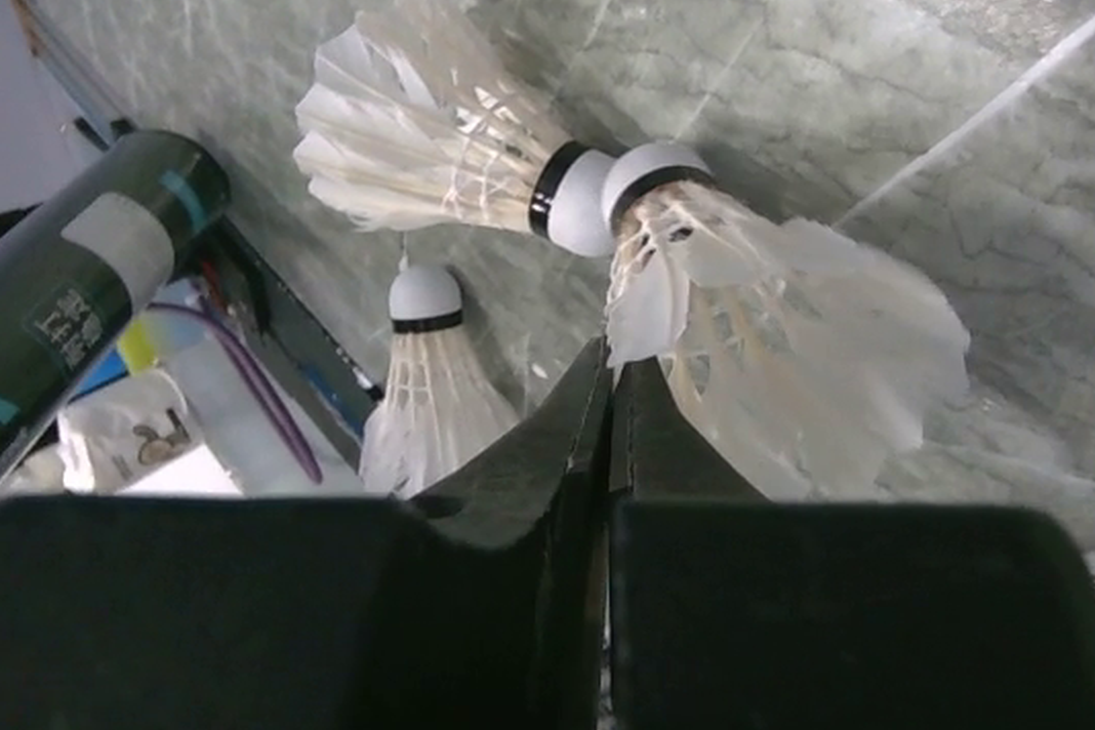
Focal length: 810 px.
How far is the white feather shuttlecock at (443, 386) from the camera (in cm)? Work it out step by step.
Real span: about 4.3 cm
Edge pixels: (389, 376), (504, 398)
Apparent span = sqrt((504 - 389)^2 + (398 - 376)^2) = 117 px
Distance from the camera = focal length * real span / apparent span = 810 * 4.3 / 117 = 29.8 cm
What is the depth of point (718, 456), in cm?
9.1
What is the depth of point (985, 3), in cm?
13.2
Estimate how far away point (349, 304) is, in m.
0.412
